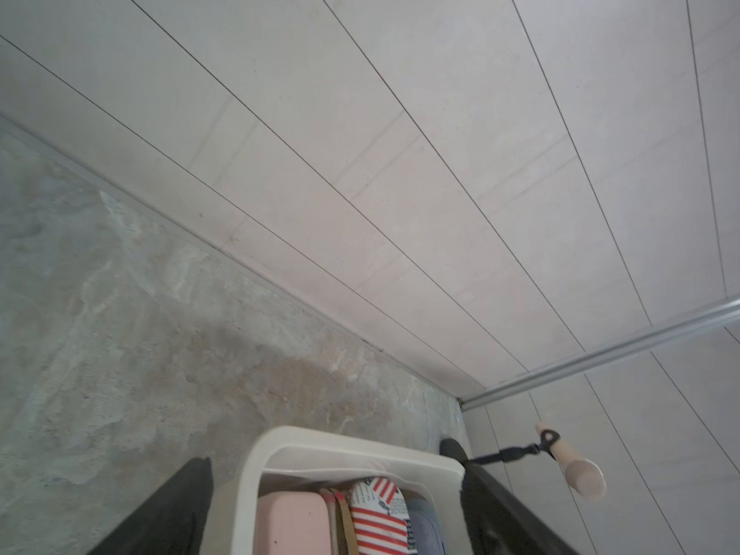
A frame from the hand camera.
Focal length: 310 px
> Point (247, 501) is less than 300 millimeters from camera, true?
Yes.
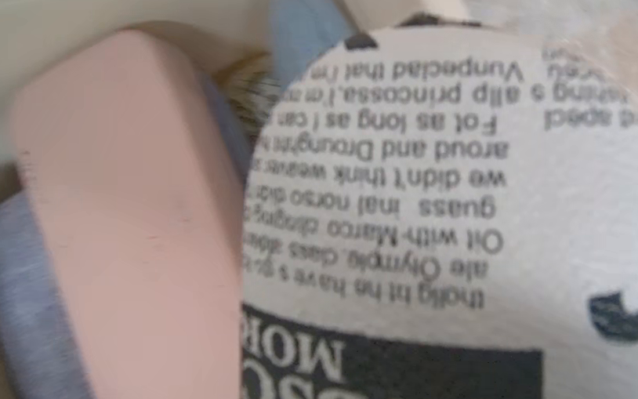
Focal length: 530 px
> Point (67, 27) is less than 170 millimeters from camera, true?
No.
